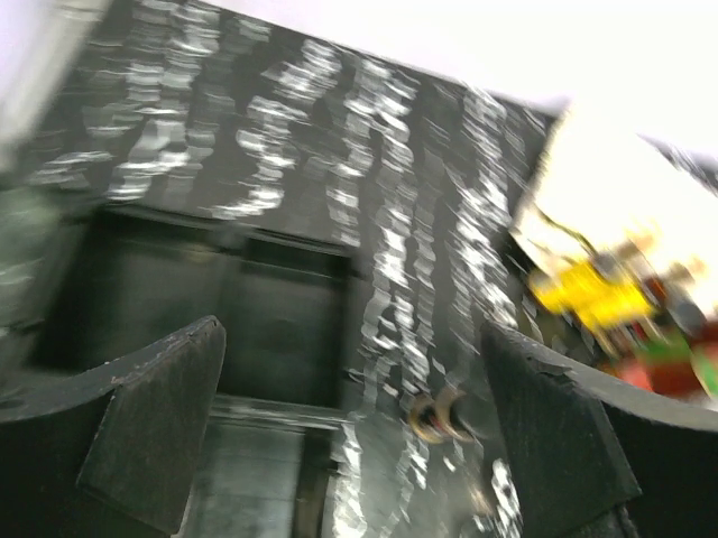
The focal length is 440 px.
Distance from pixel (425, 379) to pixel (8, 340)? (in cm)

34.8 centimetres

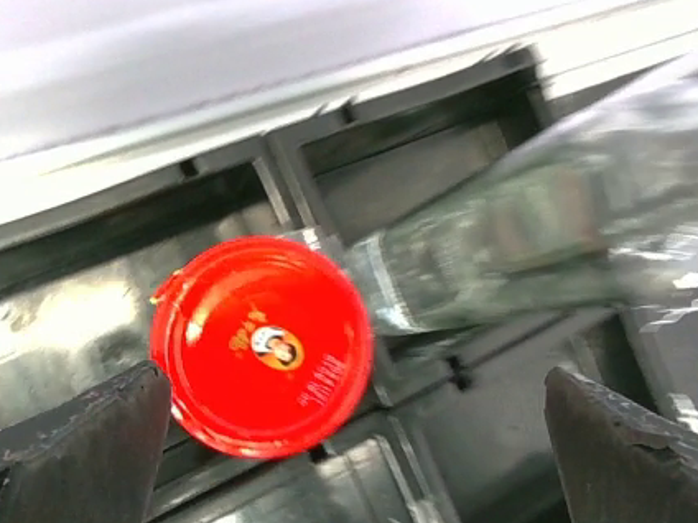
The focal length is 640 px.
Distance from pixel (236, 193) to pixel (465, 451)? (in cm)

18.4 centimetres

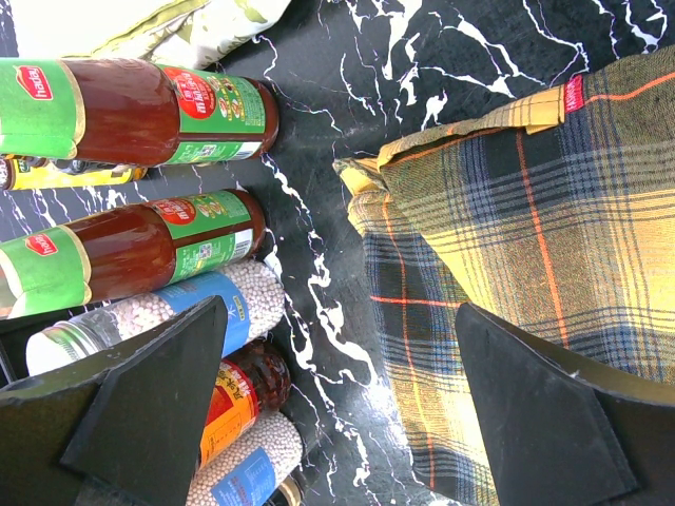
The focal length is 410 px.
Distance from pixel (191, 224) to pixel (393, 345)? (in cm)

14.0 centimetres

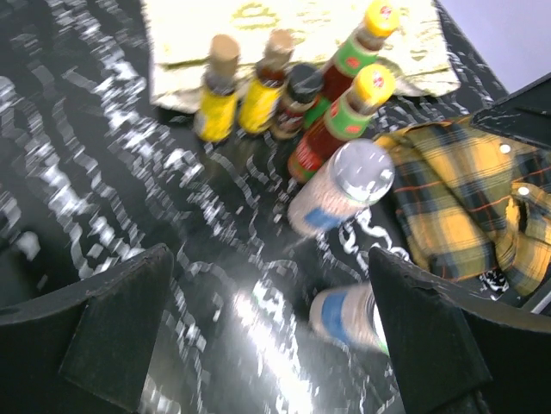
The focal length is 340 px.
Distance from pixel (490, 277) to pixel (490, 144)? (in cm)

19.1 centimetres

